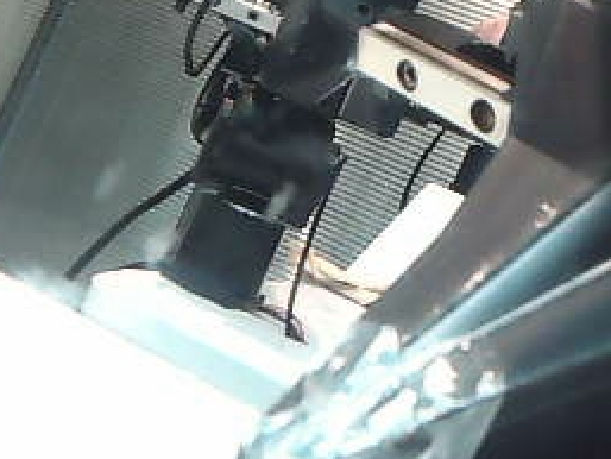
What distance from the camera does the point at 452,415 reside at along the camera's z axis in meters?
0.123

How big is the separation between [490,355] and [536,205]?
26mm

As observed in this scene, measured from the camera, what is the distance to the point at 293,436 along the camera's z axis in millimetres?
120

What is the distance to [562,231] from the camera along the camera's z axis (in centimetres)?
14.2

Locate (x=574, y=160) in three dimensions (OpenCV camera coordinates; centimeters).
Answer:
(3.7, -0.9, 14.8)

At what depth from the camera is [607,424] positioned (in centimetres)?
14.4

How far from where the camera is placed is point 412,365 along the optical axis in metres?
0.128

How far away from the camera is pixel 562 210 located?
0.143 metres

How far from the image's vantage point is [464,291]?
13.6 cm

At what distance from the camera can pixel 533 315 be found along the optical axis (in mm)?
132

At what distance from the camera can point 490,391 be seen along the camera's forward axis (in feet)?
0.412

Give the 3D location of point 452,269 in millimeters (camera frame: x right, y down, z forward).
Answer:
(19, 5, 138)

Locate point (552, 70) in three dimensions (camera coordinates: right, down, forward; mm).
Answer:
(36, -23, 157)
